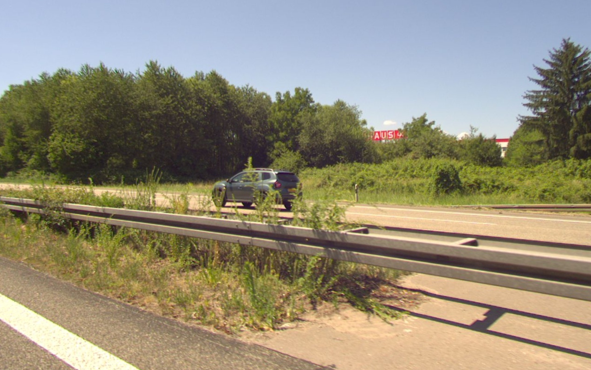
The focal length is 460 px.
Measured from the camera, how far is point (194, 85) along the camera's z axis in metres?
73.9

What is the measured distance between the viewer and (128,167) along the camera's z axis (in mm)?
67473

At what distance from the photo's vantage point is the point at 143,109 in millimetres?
69006

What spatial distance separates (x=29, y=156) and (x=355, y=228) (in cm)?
7889

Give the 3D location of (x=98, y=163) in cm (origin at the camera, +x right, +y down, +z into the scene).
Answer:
(-2711, -289, 6393)

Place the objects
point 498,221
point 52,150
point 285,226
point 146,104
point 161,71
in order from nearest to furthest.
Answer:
point 285,226 → point 498,221 → point 52,150 → point 146,104 → point 161,71

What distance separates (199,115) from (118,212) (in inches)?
2581

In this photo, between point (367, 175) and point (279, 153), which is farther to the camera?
point (279, 153)

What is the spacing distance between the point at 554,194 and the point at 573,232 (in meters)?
19.3

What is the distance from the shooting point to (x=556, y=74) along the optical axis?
51.5 meters

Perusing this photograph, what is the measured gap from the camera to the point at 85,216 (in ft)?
29.9

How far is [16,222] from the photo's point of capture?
1059cm

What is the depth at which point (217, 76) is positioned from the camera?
259 ft

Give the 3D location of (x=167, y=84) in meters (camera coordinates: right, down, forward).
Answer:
(-19.84, -15.17, 71.34)

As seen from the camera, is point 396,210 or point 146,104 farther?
point 146,104

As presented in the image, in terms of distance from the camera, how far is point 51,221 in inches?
401

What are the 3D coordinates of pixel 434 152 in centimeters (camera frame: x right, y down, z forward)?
(1806, -414, 5976)

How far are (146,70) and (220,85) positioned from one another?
12610 mm

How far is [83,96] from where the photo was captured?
209 feet

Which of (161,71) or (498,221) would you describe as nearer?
(498,221)

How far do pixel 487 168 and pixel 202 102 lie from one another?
43.4m

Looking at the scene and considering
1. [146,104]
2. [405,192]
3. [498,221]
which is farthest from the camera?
[146,104]

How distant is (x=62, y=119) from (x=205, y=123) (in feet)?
66.4
